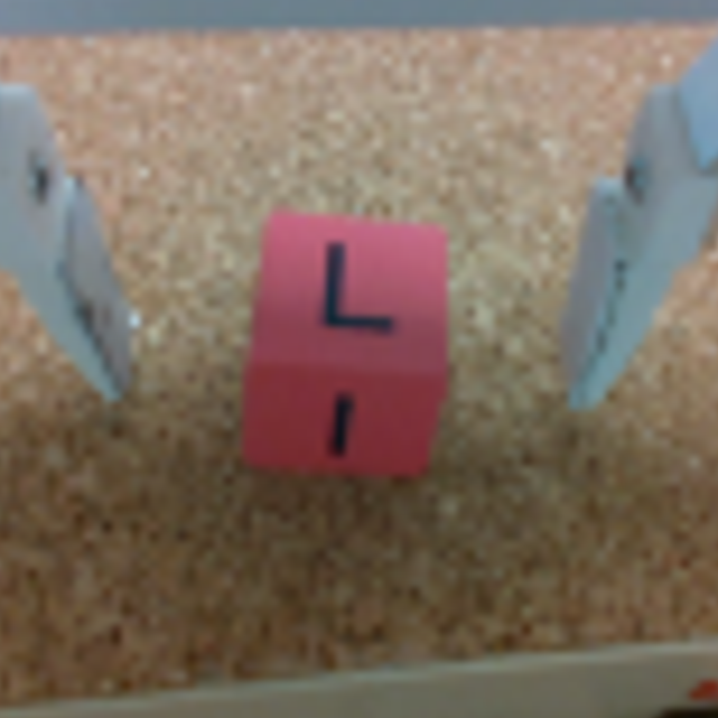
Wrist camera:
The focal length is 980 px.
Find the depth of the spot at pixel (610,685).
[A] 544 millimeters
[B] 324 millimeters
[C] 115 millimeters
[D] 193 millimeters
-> [D] 193 millimeters
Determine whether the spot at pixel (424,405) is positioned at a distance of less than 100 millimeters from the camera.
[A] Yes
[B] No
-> [B] No
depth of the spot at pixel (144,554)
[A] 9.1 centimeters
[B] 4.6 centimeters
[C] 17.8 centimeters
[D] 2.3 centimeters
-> [C] 17.8 centimeters
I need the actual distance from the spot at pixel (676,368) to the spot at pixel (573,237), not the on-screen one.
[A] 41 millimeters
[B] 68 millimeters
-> [A] 41 millimeters
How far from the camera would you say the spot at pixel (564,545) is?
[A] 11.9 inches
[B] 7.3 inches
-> [B] 7.3 inches
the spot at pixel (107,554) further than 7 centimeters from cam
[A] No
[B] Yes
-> [B] Yes
